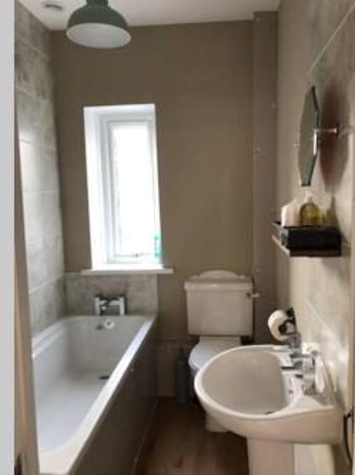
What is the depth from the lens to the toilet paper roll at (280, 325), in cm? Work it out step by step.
Edge pixels: (281, 309), (281, 341)
Physical size parallel to the image plane ≈ 13.9 cm
Size in pixels = 341 − 309 = 32 px
Focal length ≈ 370 px
Depth = focal length × physical size / size in pixels = 370 × 13.9 / 32 = 160.7 cm
